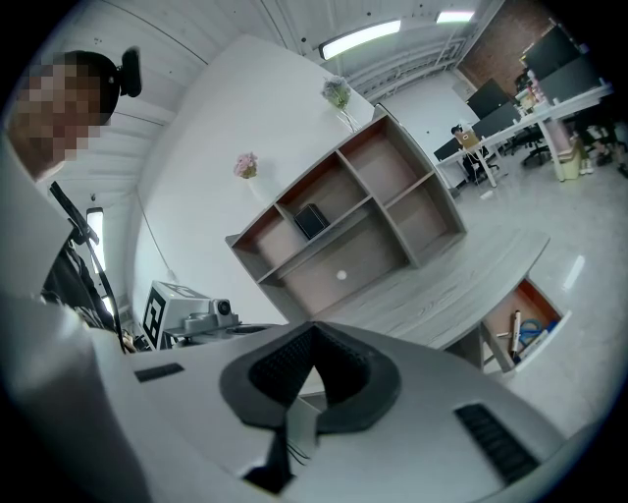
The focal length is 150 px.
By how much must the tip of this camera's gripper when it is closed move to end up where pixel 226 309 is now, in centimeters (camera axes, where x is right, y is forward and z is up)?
(-10.2, 5.4, -2.0)

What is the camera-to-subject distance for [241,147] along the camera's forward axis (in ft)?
2.209

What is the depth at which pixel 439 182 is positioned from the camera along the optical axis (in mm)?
407

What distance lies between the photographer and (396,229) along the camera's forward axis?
471 millimetres

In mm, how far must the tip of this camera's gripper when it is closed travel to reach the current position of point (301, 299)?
692

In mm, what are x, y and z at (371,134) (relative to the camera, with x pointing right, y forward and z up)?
(223, 472, 457)

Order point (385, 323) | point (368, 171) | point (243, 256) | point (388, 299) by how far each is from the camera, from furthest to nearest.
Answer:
point (243, 256), point (368, 171), point (388, 299), point (385, 323)

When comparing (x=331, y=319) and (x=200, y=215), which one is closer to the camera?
(x=331, y=319)

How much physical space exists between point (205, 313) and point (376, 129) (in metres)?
0.720

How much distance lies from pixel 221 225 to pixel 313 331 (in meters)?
0.933

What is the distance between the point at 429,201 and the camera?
52.7 cm

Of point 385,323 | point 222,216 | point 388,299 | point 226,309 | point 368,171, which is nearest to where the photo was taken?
point 226,309

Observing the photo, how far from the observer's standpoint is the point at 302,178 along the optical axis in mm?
511

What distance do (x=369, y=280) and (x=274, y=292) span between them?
459mm

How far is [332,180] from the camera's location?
1.948ft

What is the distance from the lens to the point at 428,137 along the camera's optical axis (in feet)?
6.843

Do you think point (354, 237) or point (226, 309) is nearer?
point (226, 309)

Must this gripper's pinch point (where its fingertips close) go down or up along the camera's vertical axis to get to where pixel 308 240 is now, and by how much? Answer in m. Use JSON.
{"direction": "up", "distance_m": 0.096}

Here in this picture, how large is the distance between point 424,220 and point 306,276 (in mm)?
604

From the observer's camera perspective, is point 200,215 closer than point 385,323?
No

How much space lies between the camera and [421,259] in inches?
20.29

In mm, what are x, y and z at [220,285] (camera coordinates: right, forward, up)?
(-661, 927, -242)

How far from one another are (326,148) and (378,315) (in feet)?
2.302

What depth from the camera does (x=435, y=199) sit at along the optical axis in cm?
49.5

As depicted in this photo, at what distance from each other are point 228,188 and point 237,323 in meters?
0.834

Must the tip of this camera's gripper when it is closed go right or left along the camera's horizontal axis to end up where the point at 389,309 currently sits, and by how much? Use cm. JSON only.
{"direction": "right", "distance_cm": 24.5}

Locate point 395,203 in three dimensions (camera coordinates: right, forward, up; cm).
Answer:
(34.3, 56.5, 19.9)
